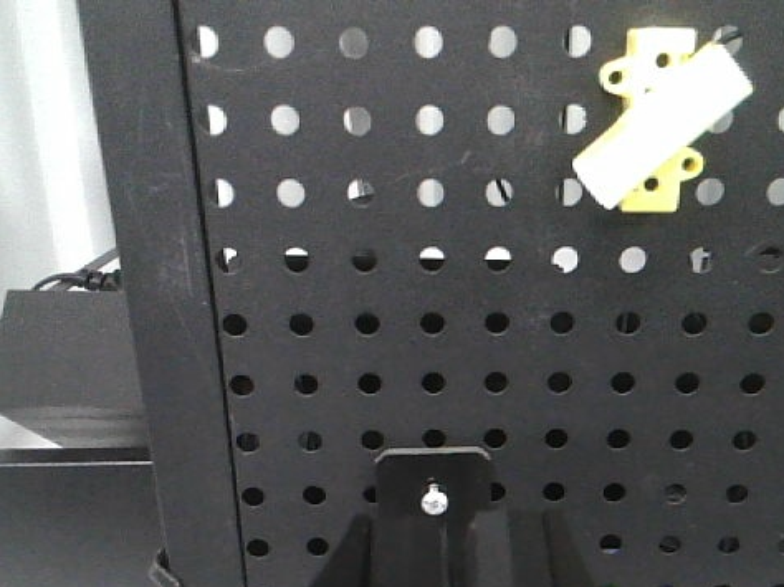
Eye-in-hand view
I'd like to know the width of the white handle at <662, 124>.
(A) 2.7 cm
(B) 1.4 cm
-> B
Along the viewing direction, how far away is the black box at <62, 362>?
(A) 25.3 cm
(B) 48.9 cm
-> A
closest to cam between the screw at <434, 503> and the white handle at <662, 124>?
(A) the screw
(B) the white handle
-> B
